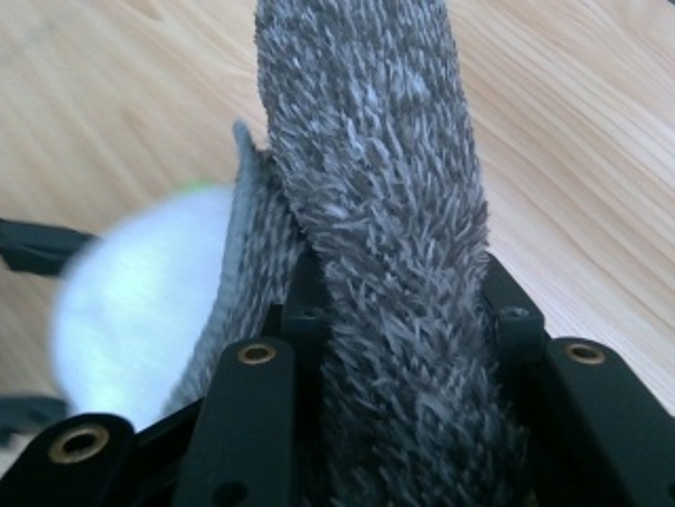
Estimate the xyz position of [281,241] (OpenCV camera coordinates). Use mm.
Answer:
(-13, -3, 105)

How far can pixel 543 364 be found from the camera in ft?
0.233

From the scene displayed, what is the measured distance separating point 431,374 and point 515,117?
7.87 inches

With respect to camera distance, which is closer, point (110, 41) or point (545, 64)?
point (545, 64)

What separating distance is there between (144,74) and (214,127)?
0.059 meters

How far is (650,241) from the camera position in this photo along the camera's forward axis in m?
0.209

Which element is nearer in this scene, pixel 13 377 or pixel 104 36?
pixel 13 377

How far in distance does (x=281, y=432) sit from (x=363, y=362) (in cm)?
2.2

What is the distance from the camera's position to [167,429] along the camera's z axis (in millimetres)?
66

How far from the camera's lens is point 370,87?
0.276 ft

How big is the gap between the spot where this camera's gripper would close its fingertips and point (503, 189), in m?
0.138

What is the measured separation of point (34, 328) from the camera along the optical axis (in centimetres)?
24.8

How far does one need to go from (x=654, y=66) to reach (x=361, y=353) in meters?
0.248

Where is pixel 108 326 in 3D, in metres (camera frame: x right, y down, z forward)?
(-0.073, 0.023, 0.148)

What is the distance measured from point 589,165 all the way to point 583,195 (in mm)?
16

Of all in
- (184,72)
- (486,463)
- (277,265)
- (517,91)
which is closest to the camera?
(486,463)

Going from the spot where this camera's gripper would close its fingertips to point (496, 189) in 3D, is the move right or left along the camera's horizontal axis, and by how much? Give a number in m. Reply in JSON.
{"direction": "right", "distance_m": 0.066}

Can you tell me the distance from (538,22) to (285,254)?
223 millimetres

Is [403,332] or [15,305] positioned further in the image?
[15,305]

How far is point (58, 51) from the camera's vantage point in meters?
0.287

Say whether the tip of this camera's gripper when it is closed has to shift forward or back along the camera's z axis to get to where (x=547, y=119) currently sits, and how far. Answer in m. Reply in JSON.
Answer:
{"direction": "forward", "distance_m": 0.118}

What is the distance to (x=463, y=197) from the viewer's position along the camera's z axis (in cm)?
8.3

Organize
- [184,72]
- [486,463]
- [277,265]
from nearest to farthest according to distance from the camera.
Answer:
1. [486,463]
2. [277,265]
3. [184,72]

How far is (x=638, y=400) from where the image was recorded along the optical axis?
6.0cm

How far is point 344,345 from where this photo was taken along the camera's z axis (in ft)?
0.253

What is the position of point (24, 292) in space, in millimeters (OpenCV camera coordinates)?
(-169, 21, 253)

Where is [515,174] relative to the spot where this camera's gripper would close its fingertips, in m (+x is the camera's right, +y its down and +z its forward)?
(0.076, -0.046, 0.114)
